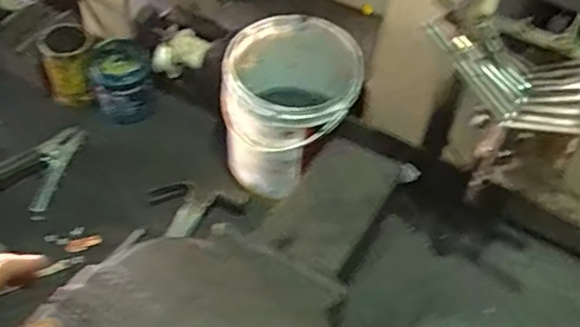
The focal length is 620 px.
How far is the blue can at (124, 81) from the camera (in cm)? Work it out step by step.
Edges: (120, 38), (120, 124)
Real size: about 13.3 cm
Apparent size = 124 - 38 = 86 px
Depth = focal length * real size / apparent size = 620 * 13.3 / 86 = 95.9 cm
